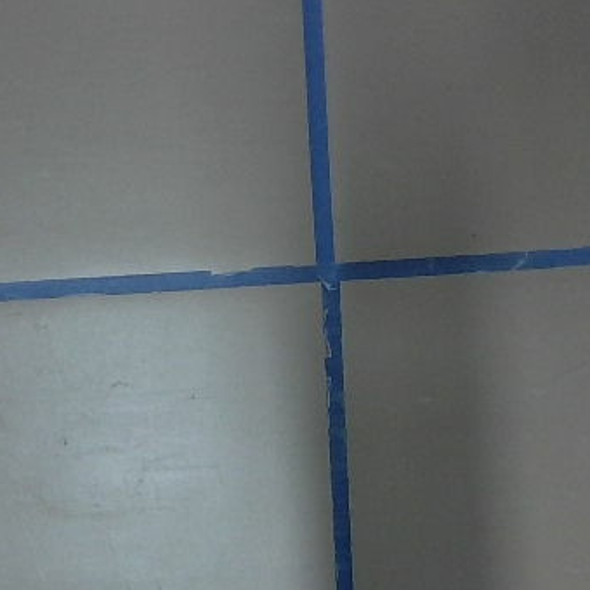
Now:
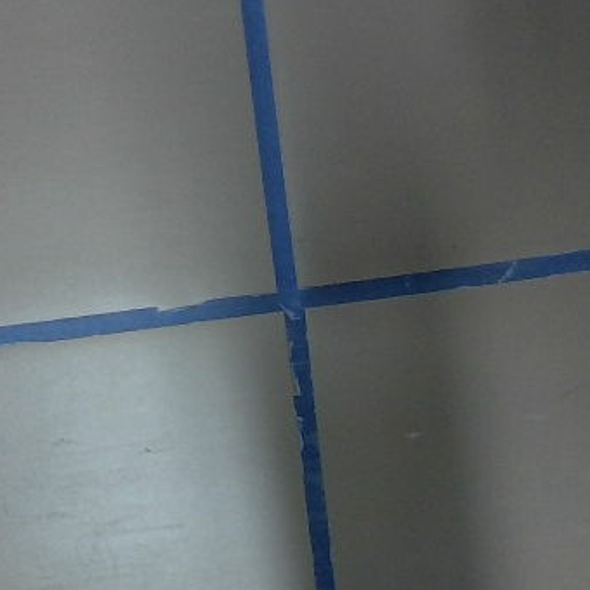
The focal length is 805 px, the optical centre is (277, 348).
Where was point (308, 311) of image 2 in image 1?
[342, 283]
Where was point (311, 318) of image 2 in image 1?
[345, 290]
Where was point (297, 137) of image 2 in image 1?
[345, 130]
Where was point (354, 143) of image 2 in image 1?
[394, 138]
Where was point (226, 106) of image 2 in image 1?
[285, 99]
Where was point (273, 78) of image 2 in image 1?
[327, 77]
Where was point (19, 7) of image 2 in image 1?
[112, 1]
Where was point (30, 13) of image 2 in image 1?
[121, 6]
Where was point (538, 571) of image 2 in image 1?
[530, 529]
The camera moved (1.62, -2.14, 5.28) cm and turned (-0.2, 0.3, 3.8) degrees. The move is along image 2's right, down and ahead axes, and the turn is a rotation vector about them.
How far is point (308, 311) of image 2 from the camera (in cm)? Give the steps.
Match in image 1: (342, 283)
Lens distortion: small
With the camera's turn undone = (342, 283) rotated by (0.2, -0.3, -3.8) degrees = (333, 276)
Parallax in y = 276 - 311 = -35 px
Pixels from centre = 276 - 348 = -72 px
Depth = (focal length × move down - pixels from centre × move ahead) / parallax = (805 × (-2.14) - (-72) × 5.28) / (-35) = (-1722.7 - (-380.16)) / (-35) = -1342.54 / (-35) = 38.4 cm
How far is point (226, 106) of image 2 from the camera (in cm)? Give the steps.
Match in image 1: (285, 99)
Lens distortion: small
With the camera's turn undone = (285, 99) rotated by (0.2, -0.3, -3.8) degrees = (264, 96)
Parallax in x = 264 - 226 = 38 px
Pixels from centre = 264 - 277 = -13 px
Depth = (focal length × move right - pixels from centre × move ahead) / parallax = (805 × 1.62 - (-13) × 5.28) / 38 = (1304.1 - (-68.64)) / 38 = 1372.74 / 38 = 36.1 cm
